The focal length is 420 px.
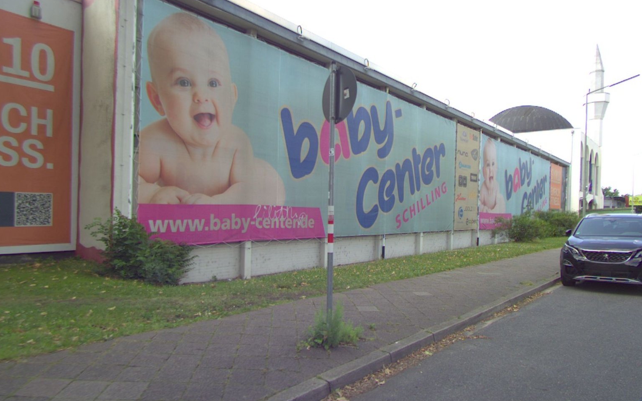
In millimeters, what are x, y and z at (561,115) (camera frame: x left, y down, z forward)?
(-33727, -11428, 60311)

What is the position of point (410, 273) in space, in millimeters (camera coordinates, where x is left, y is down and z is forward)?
(-2003, 1588, 9462)

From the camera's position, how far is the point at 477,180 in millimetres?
26365

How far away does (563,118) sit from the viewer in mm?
59856

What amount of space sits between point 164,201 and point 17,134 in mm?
3655

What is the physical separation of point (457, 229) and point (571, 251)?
51.7 feet

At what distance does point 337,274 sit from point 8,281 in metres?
6.38

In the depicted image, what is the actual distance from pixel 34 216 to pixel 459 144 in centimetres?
2087

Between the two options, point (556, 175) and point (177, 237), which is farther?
point (556, 175)

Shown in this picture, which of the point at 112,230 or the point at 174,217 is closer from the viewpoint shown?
the point at 112,230

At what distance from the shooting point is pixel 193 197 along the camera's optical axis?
1097 cm

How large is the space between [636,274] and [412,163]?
1215cm

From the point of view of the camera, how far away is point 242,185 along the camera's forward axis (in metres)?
12.2

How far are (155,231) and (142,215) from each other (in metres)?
0.53

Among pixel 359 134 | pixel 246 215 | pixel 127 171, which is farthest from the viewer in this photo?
pixel 359 134

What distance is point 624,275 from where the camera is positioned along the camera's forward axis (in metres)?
8.67

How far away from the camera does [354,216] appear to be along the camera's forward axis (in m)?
16.4

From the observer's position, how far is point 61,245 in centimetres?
1031

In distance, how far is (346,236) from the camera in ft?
54.5

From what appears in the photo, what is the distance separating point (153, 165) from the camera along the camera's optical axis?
10132 mm

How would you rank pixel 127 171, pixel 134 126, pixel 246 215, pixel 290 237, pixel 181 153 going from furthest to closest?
pixel 290 237 → pixel 246 215 → pixel 181 153 → pixel 134 126 → pixel 127 171

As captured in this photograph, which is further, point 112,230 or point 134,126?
point 134,126

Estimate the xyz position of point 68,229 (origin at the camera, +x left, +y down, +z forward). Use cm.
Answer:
(650, 70, 1043)
